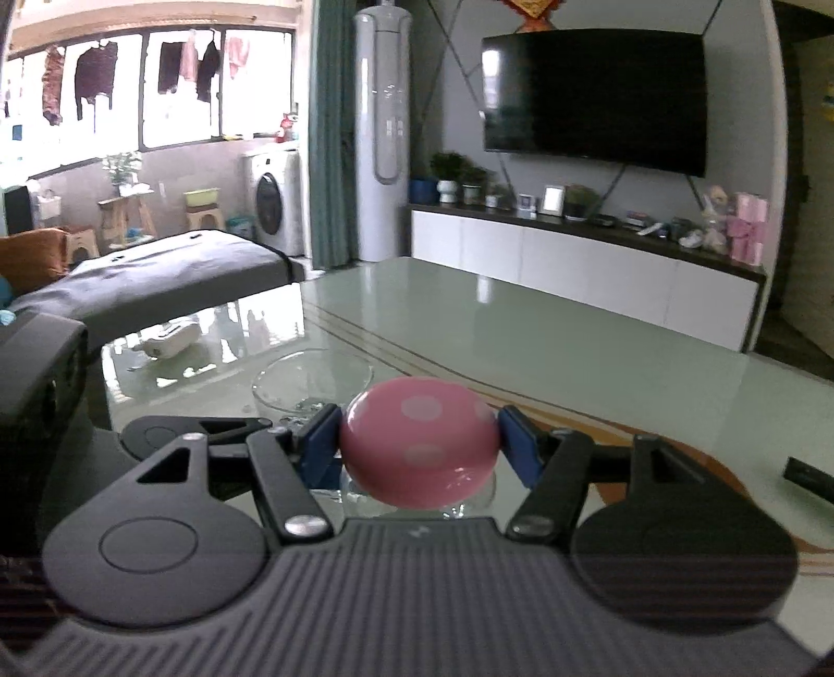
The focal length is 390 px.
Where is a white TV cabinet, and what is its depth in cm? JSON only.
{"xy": [574, 261], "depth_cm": 165.6}
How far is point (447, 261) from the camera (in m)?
2.220
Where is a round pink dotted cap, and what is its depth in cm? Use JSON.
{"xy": [420, 440], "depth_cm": 11.4}
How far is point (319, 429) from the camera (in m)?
0.117
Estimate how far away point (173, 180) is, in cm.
255.1
